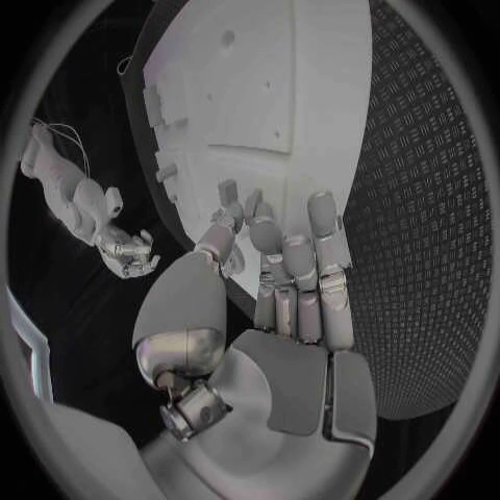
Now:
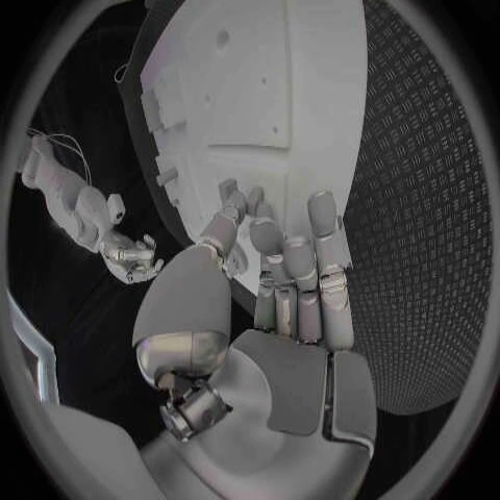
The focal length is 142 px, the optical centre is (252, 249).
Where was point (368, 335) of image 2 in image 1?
[362, 340]
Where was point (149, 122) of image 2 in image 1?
[150, 117]
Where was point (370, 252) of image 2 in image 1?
[366, 259]
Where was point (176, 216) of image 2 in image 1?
[174, 212]
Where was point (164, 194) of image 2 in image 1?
[162, 190]
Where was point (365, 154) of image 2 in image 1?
[364, 164]
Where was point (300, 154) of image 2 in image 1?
[301, 160]
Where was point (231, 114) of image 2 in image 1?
[234, 115]
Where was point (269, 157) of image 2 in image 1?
[269, 161]
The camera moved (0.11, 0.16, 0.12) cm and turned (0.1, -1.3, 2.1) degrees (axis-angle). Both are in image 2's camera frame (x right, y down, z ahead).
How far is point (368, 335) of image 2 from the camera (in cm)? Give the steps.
In image 1: (362, 340)
Lens distortion: too large to triangulate
Depth by eye ≈ 13.7 cm
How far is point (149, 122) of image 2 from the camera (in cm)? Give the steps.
In image 1: (150, 117)
Lens distortion: too large to triangulate
Depth by eye ≈ 16.0 cm
